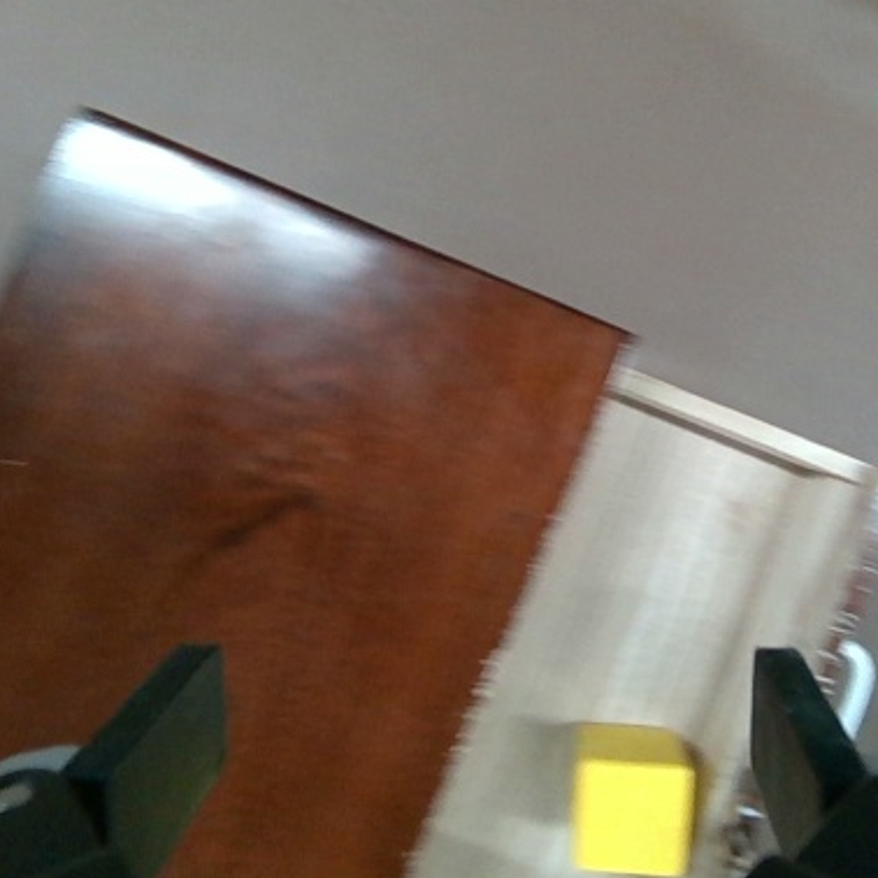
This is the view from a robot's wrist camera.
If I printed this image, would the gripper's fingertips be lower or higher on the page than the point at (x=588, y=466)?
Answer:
lower
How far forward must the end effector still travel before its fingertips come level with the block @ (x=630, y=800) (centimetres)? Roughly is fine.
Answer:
22
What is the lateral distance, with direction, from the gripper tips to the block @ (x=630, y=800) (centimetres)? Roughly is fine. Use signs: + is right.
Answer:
+5
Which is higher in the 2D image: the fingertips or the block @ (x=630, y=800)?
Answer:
the fingertips
